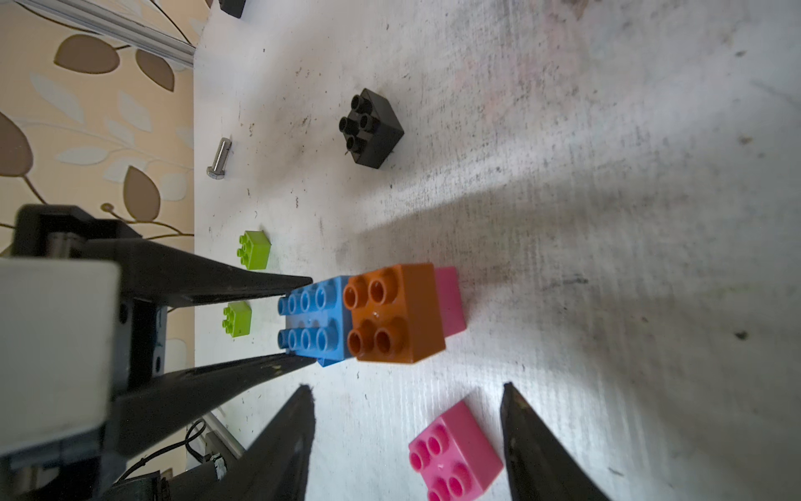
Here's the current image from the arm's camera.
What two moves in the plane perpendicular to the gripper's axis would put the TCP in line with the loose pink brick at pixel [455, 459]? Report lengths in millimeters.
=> 20 right, 48 down
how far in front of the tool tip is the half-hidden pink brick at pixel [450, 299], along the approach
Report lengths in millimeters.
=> 52
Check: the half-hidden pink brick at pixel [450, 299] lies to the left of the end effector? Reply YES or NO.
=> NO
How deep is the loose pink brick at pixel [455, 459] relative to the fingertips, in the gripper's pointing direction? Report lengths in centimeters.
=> 0.9
